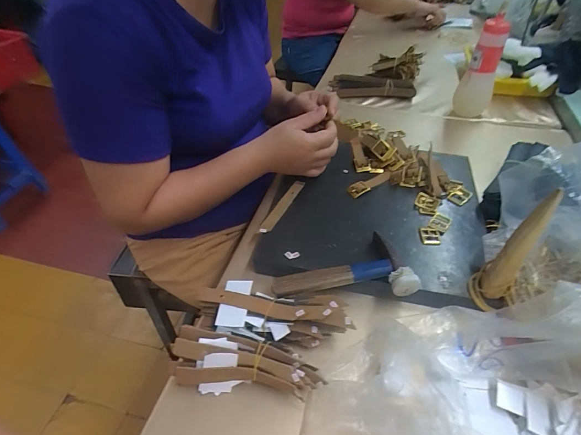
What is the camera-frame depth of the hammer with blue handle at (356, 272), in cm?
42.0
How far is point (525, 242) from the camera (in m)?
0.34
